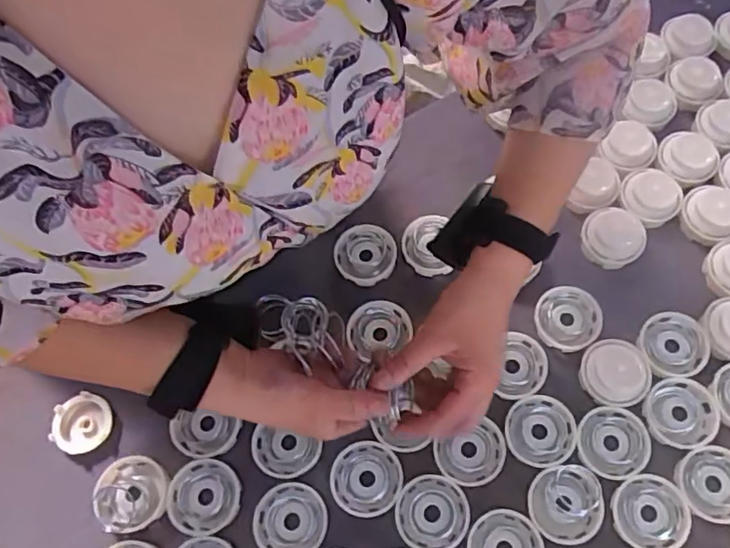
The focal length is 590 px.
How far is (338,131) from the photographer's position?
1.053 feet

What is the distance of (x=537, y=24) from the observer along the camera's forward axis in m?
0.323

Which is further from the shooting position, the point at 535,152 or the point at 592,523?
the point at 592,523

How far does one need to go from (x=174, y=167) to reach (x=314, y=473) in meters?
0.321

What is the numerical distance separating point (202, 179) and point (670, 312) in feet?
1.462

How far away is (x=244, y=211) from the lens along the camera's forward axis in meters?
0.326

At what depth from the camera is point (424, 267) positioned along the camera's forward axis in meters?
0.588

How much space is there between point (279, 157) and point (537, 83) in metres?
0.193

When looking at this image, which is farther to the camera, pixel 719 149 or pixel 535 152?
pixel 719 149

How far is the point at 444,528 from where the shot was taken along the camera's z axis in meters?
0.484

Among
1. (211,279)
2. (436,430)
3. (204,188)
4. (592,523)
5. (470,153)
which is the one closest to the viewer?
(204,188)

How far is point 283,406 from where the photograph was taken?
388mm

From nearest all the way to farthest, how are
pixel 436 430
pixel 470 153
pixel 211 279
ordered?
pixel 211 279
pixel 436 430
pixel 470 153

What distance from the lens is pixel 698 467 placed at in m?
0.479

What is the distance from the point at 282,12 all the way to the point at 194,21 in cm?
3.5

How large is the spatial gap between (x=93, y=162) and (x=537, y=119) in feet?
0.894

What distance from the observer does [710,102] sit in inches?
23.84

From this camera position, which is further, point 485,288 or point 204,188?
point 485,288

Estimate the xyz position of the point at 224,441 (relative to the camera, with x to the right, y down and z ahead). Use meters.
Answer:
(-0.122, 0.147, 0.522)

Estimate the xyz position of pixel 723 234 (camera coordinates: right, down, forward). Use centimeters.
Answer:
(34.6, -3.8, 54.7)

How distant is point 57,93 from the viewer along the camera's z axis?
9.06 inches

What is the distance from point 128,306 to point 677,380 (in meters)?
0.453

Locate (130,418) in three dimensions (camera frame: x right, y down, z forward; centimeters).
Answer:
(-21.2, 13.2, 54.5)
